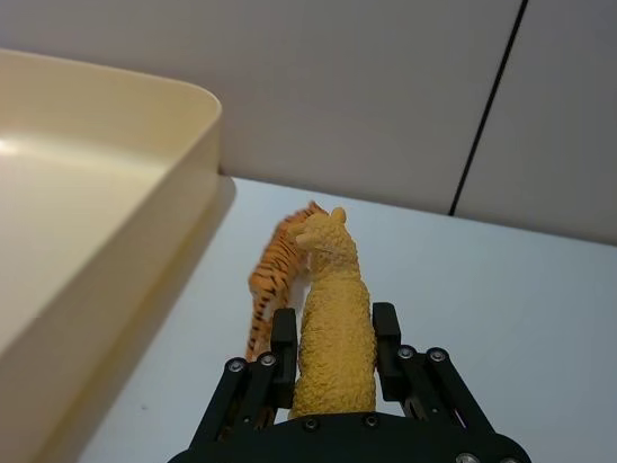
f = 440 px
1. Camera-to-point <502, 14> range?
305 mm
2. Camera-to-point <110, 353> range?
258 mm
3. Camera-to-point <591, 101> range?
329 mm
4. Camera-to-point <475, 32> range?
314 mm
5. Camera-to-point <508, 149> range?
360 mm
